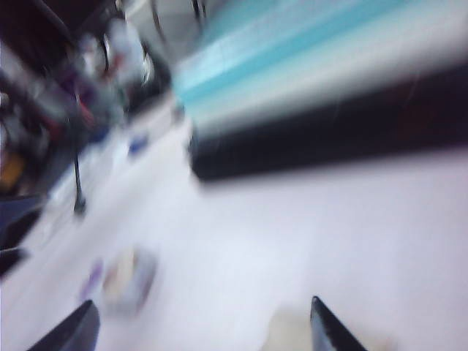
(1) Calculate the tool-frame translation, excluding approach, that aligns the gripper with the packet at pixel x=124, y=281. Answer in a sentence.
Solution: The in-plane displacement from the gripper axis to the packet at pixel x=124, y=281 amounts to 0.103 metres to the left and 0.173 metres down.
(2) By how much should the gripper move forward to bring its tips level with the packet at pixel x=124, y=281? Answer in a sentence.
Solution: Moving straight along its axis, the tool tip reaches the level of the packet at pixel x=124, y=281 after 0.155 metres.
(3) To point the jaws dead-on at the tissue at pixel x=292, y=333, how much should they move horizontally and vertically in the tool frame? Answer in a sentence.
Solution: For the TCP to aim directly at the tissue at pixel x=292, y=333, the required in-plane correction is 0.041 metres to the right and 0.109 metres down.
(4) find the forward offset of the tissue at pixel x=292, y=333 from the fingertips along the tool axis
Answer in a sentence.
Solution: The forward distance from the fingertips along the tool axis to the tissue at pixel x=292, y=333 is 0.063 metres.
